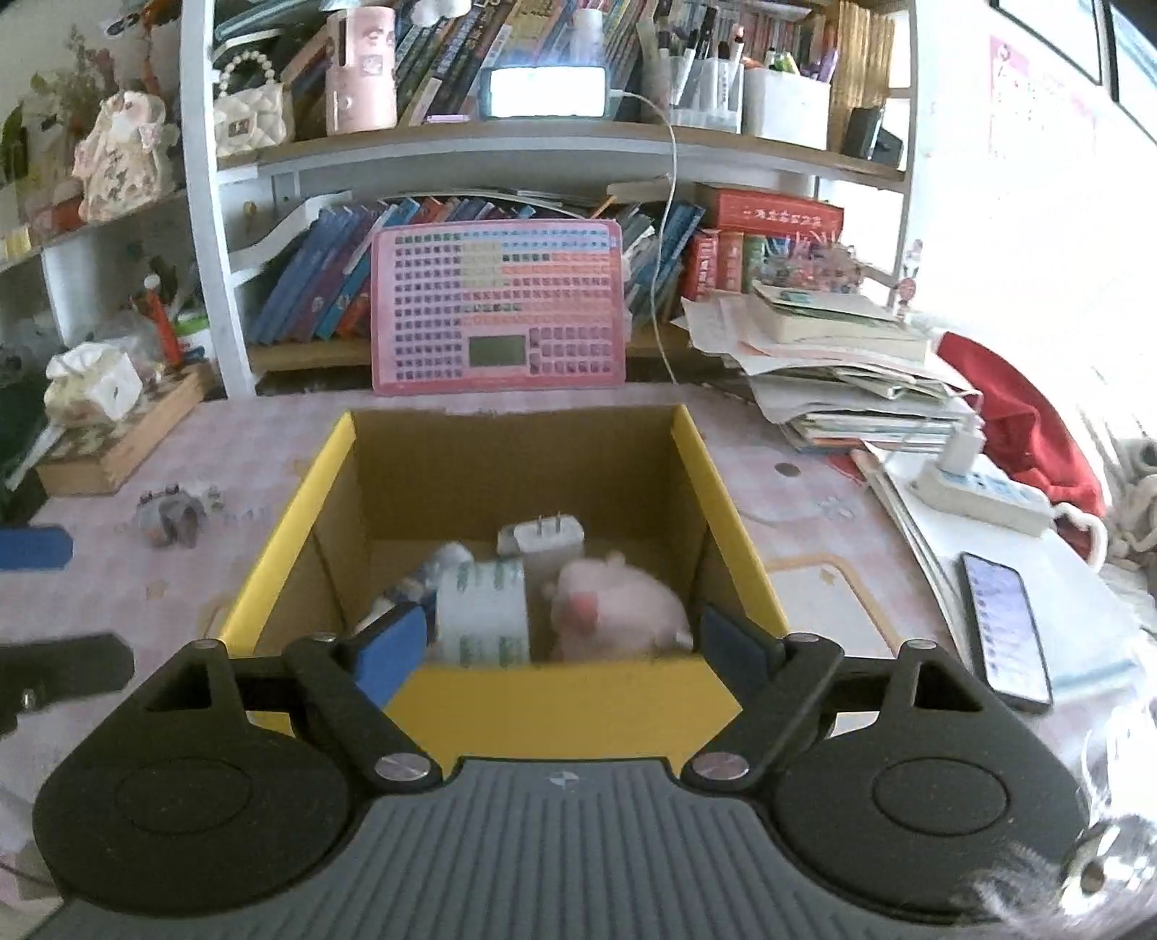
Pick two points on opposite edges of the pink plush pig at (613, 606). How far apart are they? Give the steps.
Actual size ≈ 6.8 cm
Opposite edges: (550, 613), (680, 599)
Size in the image = √((680 − 550)² + (613 − 599)²) = 131 px
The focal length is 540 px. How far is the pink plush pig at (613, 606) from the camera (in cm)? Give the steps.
Depth = focal length × actual size ÷ size in the image = 540 × 6.8 ÷ 131 = 28.0 cm
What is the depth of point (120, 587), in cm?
34.8
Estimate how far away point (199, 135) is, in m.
0.444
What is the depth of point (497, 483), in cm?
39.0
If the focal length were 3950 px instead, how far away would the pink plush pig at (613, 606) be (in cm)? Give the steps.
Depth = focal length × actual size ÷ size in the image = 3950 × 6.8 ÷ 131 = 205.0 cm
